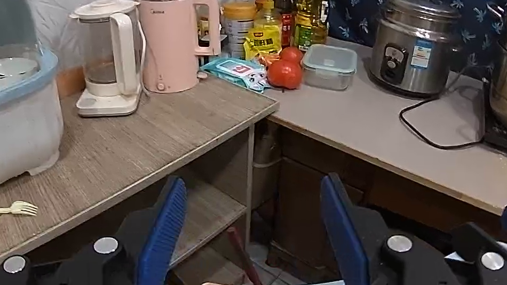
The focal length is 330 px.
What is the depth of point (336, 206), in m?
0.100
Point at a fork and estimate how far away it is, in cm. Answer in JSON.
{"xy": [14, 209], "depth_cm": 38.3}
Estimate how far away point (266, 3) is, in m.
0.952
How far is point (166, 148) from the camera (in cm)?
57.7
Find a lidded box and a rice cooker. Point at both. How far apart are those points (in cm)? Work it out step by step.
Lidded box: pixel (329, 68), depth ~ 84.5 cm
Rice cooker: pixel (414, 53), depth ~ 77.6 cm
Difference across the image ~ 22.3 cm
Depth difference = 84.5 - 77.6 = 6.9 cm
Straight-line distance = sqrt(difference across the image**2 + depth difference**2) = sqrt(22.3**2 + 6.9**2) = 23.3 cm
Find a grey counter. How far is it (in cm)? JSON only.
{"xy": [385, 133], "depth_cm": 68.7}
